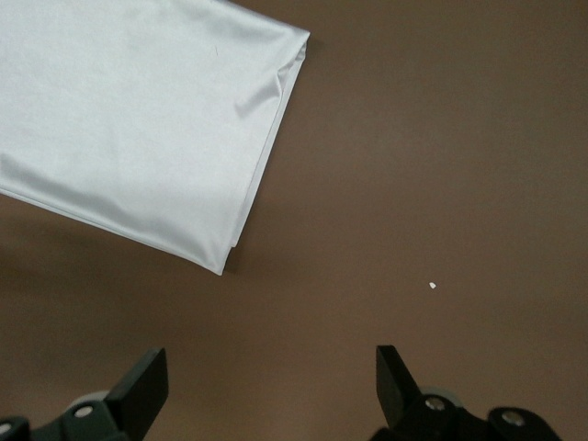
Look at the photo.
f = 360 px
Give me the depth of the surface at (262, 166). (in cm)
49.4cm
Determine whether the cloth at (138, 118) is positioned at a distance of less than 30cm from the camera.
no
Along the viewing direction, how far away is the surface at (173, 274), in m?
0.521m
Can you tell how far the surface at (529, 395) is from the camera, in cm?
53.8cm
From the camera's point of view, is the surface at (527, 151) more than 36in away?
no
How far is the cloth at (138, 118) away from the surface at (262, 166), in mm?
183mm
